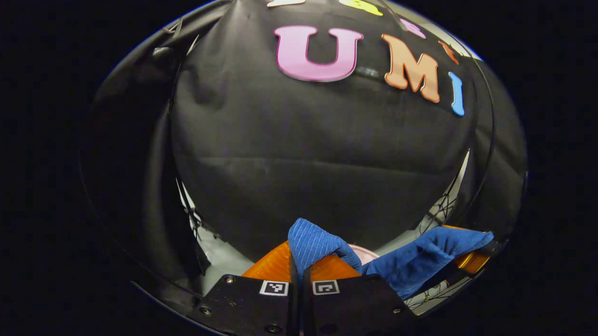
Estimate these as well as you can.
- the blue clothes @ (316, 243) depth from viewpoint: 10.9 centimetres.
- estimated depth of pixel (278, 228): 58.0 centimetres.
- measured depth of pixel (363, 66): 35.4 centimetres.
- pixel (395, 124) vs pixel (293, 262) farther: Pixel (395, 124).
